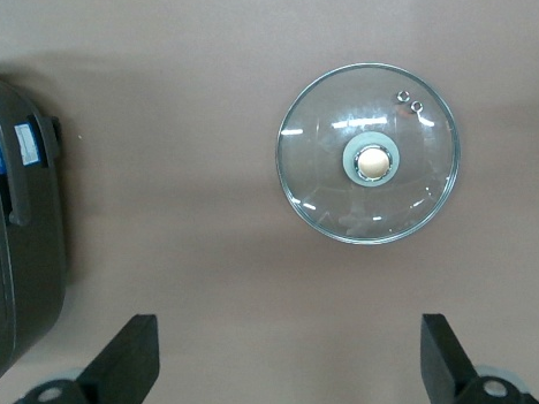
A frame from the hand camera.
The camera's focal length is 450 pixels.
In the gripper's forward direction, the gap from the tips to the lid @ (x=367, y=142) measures 39.5 cm.
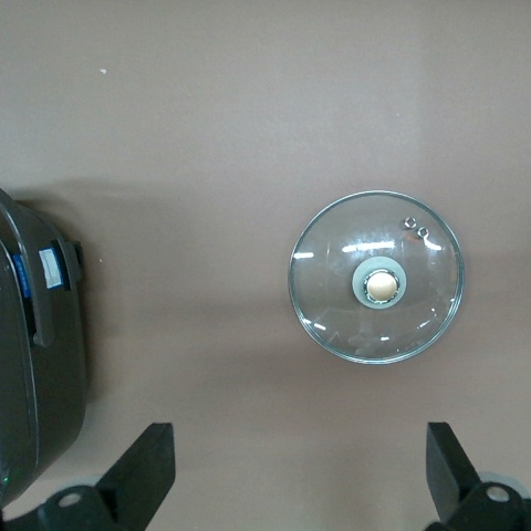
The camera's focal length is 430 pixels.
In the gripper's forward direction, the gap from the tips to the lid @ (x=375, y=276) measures 37.7 cm.
